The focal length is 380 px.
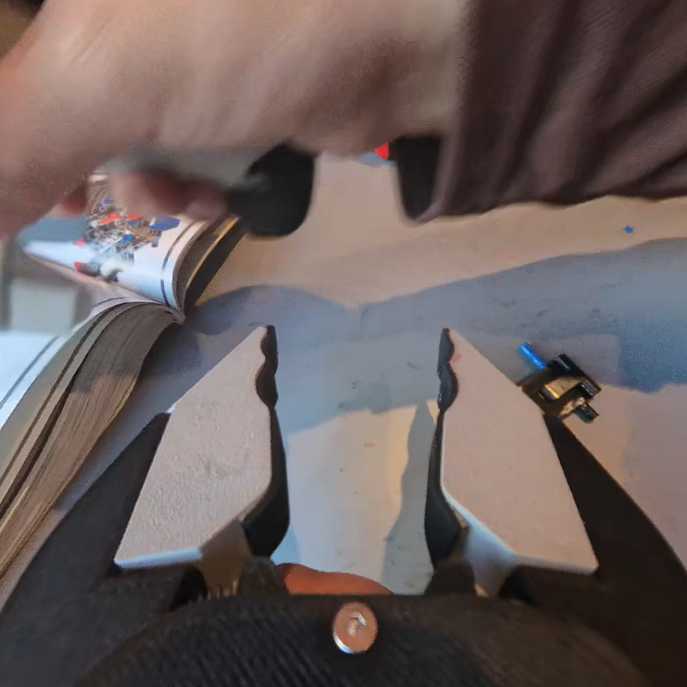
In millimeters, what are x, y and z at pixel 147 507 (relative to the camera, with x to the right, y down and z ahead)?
(-36, 30, 69)

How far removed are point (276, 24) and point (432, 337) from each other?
0.15 meters

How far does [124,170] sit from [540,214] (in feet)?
0.76

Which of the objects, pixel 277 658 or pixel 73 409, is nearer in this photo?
pixel 277 658

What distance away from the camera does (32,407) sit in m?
0.17

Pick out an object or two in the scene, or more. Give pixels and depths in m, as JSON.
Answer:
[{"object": "blue pin", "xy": [533, 357], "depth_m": 0.186}]

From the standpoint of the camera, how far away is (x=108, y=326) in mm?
185

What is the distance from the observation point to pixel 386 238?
24.8cm

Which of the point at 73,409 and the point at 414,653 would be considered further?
the point at 73,409

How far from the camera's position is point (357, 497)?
16.7cm

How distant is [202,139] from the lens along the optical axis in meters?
0.09

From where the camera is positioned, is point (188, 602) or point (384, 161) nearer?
point (188, 602)

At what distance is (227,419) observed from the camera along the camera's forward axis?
0.294 ft

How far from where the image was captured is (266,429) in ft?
0.28

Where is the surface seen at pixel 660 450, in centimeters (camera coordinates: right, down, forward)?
(14.4, 4.9, 16.1)

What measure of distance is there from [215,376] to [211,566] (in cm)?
5.3

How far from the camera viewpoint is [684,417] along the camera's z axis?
0.550 ft

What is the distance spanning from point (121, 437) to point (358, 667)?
7.47 inches
